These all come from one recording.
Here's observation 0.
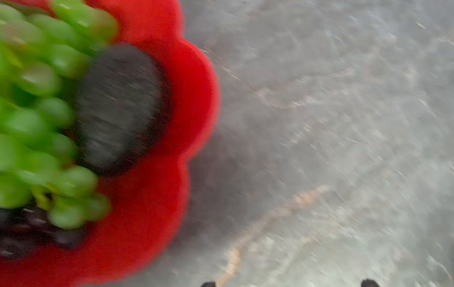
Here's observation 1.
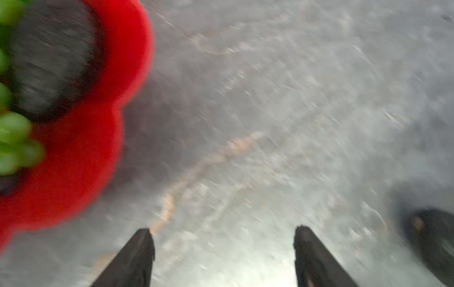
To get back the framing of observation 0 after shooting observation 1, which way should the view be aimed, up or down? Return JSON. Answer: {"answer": "up"}
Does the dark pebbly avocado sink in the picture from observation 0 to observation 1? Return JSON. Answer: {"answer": "no"}
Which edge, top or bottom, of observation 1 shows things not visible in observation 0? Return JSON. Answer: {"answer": "bottom"}
